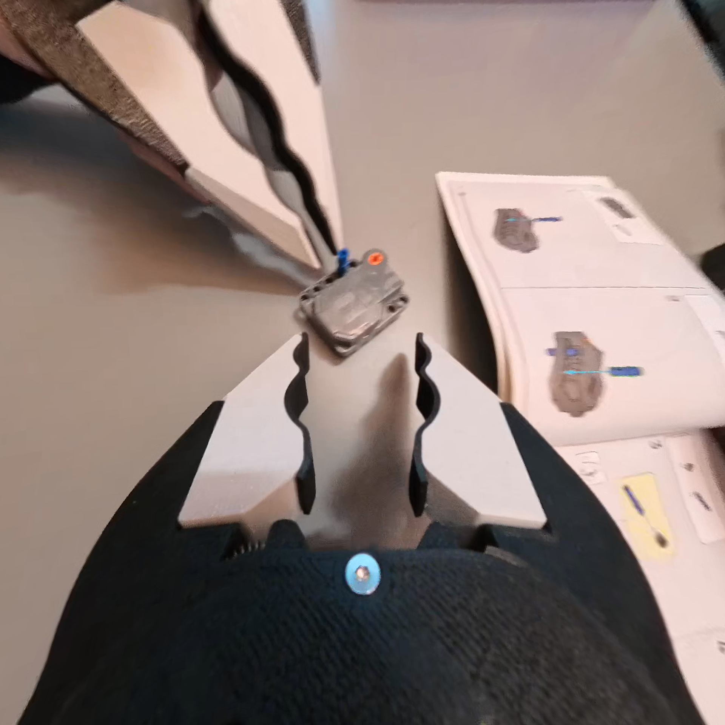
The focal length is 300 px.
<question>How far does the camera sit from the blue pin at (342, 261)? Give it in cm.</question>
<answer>15.3 cm</answer>
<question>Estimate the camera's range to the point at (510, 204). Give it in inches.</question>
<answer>7.6 in</answer>
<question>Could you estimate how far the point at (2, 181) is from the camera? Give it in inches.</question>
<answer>6.8 in</answer>
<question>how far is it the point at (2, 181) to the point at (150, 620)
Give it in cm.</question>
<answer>25.6 cm</answer>
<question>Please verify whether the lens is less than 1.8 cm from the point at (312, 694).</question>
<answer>no</answer>
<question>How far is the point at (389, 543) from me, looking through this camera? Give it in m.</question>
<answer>0.146 m</answer>
